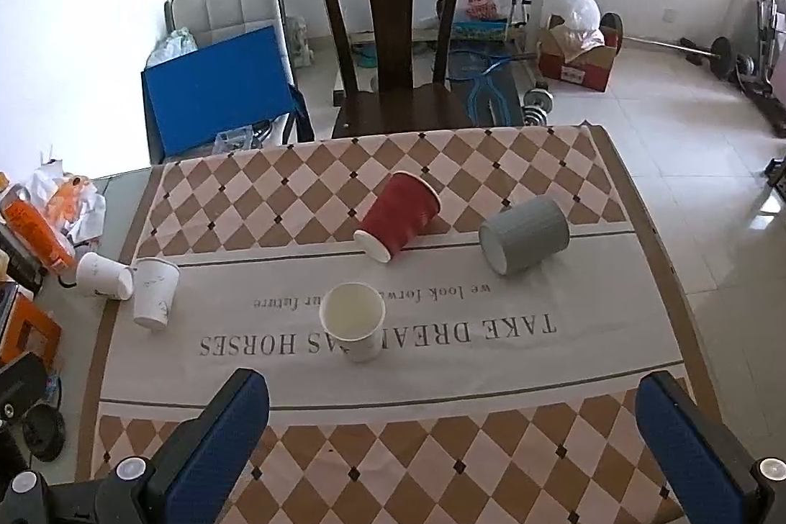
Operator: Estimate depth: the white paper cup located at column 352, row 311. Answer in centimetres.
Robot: That's 49.4 centimetres.
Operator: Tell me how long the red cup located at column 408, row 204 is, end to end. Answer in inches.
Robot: Estimated 5.0 inches.
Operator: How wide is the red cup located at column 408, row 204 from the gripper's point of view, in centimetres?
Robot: Roughly 7.5 centimetres.
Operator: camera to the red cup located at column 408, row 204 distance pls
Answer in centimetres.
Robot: Depth: 60.2 centimetres.
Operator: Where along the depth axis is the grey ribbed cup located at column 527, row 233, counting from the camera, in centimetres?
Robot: 57.3 centimetres, roughly.
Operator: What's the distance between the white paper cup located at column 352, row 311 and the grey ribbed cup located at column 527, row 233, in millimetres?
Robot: Best guess: 244 millimetres.
